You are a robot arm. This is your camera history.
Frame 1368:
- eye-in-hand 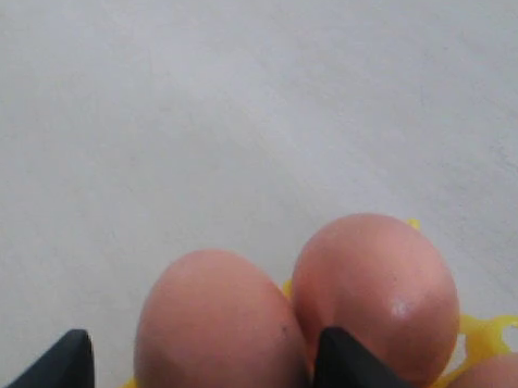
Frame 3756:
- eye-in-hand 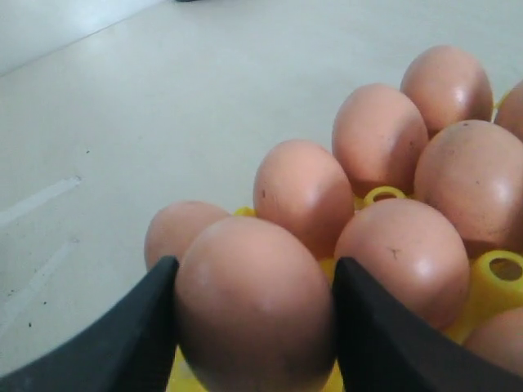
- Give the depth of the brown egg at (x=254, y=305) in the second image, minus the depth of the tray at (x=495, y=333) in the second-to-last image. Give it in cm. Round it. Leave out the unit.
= -10
